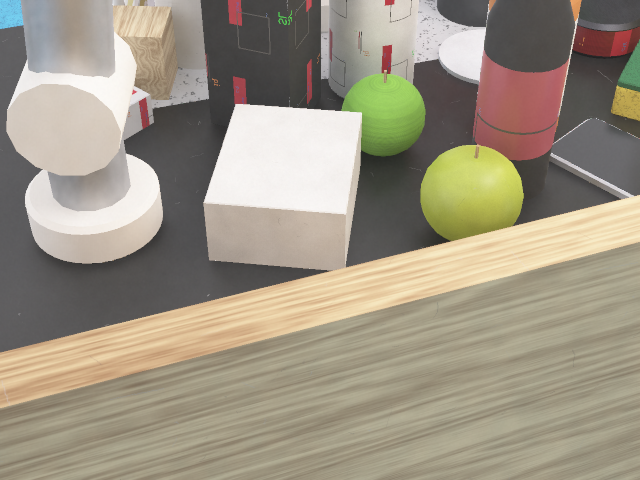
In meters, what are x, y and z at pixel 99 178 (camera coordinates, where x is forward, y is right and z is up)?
(0.688, -0.151, 0.042)

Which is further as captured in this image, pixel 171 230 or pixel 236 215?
pixel 171 230

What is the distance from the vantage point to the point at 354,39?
817mm

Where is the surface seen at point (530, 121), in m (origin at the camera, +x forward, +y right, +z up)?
(0.716, 0.150, 0.084)

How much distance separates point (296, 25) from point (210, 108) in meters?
0.111

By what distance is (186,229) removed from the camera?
742 millimetres

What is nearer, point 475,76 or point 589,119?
point 589,119

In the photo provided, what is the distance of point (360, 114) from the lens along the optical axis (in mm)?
757

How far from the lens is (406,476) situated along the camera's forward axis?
357 mm

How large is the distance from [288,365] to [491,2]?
21.10 inches

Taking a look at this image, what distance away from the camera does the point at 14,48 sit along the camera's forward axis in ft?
3.052

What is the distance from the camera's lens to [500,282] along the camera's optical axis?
305mm

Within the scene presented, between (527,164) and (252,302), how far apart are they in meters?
0.484

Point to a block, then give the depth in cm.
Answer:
[149,46], 83.2 cm

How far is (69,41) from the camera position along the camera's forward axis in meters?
0.613

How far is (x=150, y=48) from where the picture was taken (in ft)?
2.735

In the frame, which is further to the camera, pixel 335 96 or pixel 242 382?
pixel 335 96

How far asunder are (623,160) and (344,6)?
0.826 feet
